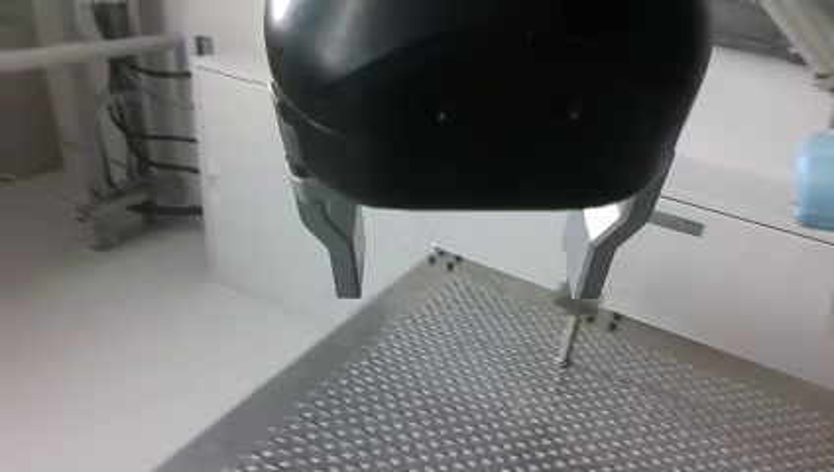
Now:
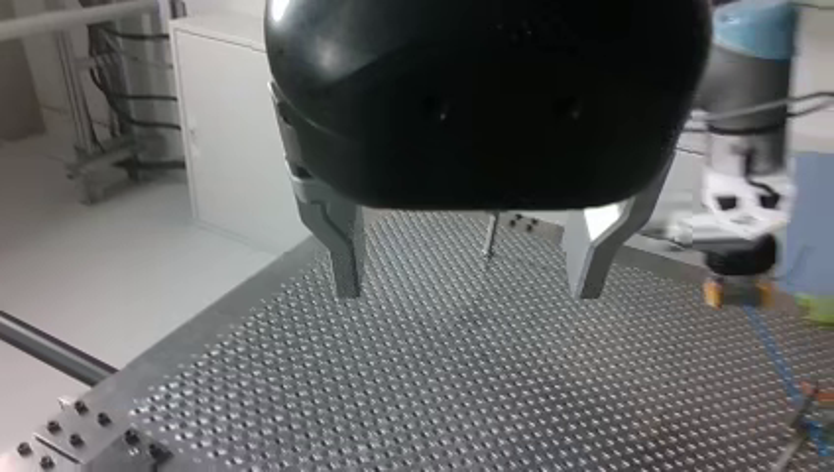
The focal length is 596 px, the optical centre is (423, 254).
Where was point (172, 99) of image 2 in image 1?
[192, 141]
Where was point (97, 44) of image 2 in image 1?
[118, 79]
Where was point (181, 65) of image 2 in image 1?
[203, 105]
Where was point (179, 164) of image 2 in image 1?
[198, 210]
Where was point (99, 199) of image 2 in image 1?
[111, 245]
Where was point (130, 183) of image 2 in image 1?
[146, 228]
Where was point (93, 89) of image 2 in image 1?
[110, 127]
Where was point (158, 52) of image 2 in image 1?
[181, 90]
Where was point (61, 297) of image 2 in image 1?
[55, 356]
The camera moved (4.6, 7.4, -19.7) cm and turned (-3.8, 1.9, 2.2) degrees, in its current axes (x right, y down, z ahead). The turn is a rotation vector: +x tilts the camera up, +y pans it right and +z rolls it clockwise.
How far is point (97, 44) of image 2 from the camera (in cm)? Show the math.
Match in image 1: (118, 79)
Lens distortion: small
Corrected for the turn = (118, 79) rotated by (3.8, -1.9, -2.2) degrees = (78, 44)
Shift in x = 78 - 97 = -19 px
Pixels from centre = 78 - 423 = -345 px
Depth = (focal length * move right - pixels from centre * move ahead) / shift = (596 * 4.6 - (-345) * (-19.7)) / (-19) = (2741.6 - 6796.5) / (-19) = -4054.9 / (-19) = 213.4 cm
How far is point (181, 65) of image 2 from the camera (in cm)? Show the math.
Match in image 1: (203, 105)
Lens distortion: small
Corrected for the turn = (203, 105) rotated by (3.8, -1.9, -2.2) degrees = (169, 69)
Shift in x = 169 - 181 = -12 px
Pixels from centre = 169 - 423 = -254 px
Depth = (focal length * move right - pixels from centre * move ahead) / shift = (596 * 4.6 - (-254) * (-19.7)) / (-12) = (2741.6 - 5003.8) / (-12) = -2262.2 / (-12) = 188.5 cm
